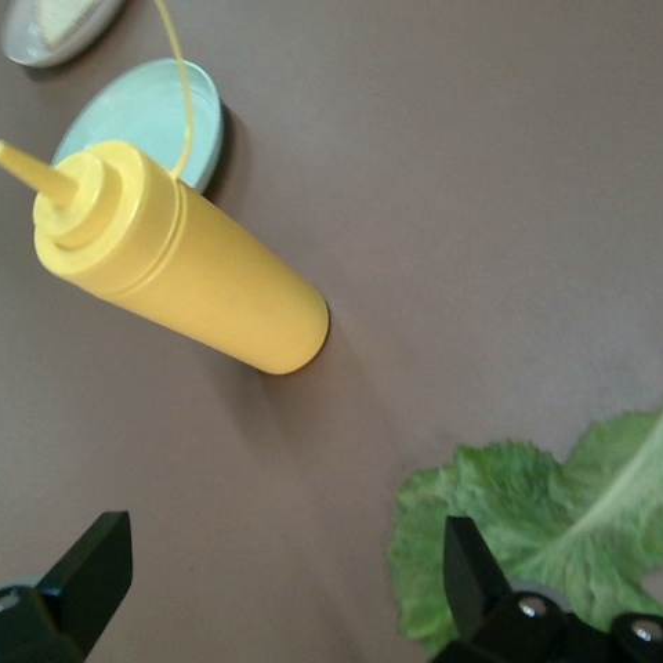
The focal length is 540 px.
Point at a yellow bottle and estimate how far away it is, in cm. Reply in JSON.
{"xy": [126, 234], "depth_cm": 19.9}
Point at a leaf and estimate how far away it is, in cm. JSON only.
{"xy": [583, 525], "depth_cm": 22.7}
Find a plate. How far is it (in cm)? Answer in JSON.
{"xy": [138, 109], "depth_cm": 48.9}
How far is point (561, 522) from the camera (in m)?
0.234
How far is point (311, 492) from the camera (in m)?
0.310
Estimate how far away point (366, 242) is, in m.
0.346
